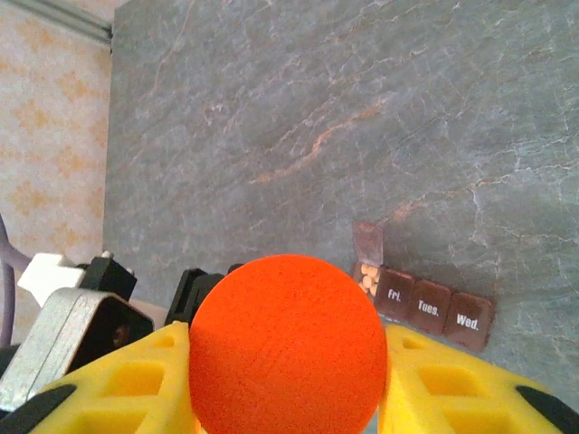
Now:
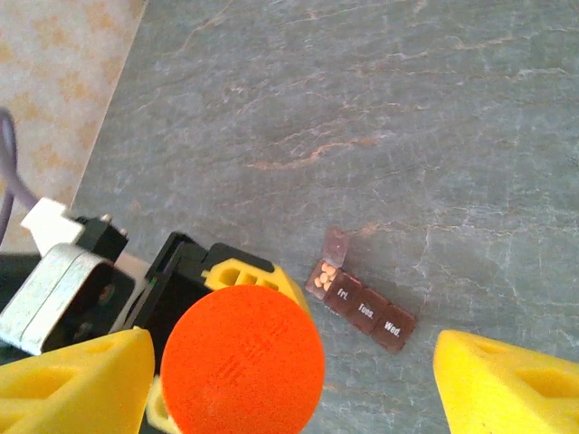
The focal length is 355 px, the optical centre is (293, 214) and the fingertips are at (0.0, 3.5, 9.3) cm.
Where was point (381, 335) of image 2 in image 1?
[456, 334]
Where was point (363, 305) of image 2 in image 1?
[422, 302]
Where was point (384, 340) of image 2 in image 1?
[461, 338]
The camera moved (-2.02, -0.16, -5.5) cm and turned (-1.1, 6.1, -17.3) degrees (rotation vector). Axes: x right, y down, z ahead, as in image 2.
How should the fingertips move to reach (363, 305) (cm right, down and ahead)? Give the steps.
In image 1: (422, 302)
Lens distortion: small
Without the rotation = (422, 302) rotated by (1.1, -6.1, 17.3) degrees = (351, 320)
Shift in y = 320 − 305 = 15 px
Pixels from centre = 320 − 214 = 106 px
Depth = (focal length × move down − pixels from centre × move ahead) ÷ shift = (355 × (-0.16) − 106 × (-5.5)) ÷ 15 = (-56.8 − (-583)) ÷ 15 = 526.2 ÷ 15 = 35.1 cm
Right of the camera = (x − centre x) × depth ÷ focal length = (363 − 293) × 35.1 ÷ 355 = 6.9 cm
Down from the camera = (y − centre y) × depth ÷ focal length = (305 − 214) × 35.1 ÷ 355 = 9.0 cm
From the fingertips = (right, down, depth) − fingertips = (6.9, 9.0, 35.1) − (0.0, 3.5, 9.3) = (6.9, 5.5, 25.8) cm
Is that point where the fingertips would close? no
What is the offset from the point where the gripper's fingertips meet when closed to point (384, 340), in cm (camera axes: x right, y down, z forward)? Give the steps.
In image 1: (461, 338)
Lens distortion: small
Without the rotation = (461, 338) rotated by (1.1, -6.1, 17.3) degrees = (376, 363)
Shift in y = 363 − 340 = 23 px
Pixels from centre = 363 − 214 = 149 px
Depth = (focal length × move down − pixels from centre × move ahead) ÷ shift = (355 × (-0.16) − 149 × (-5.5)) ÷ 23 = (-56.8 − (-819.5)) ÷ 23 = 762.7 ÷ 23 = 33.2 cm
Right of the camera = (x − centre x) × depth ÷ focal length = (384 − 293) × 33.2 ÷ 355 = 8.5 cm
Down from the camera = (y − centre y) × depth ÷ focal length = (340 − 214) × 33.2 ÷ 355 = 11.8 cm
From the fingertips = (right, down, depth) − fingertips = (8.5, 11.8, 33.2) − (0.0, 3.5, 9.3) = (8.5, 8.3, 23.9) cm
Is that point where the fingertips would close? no
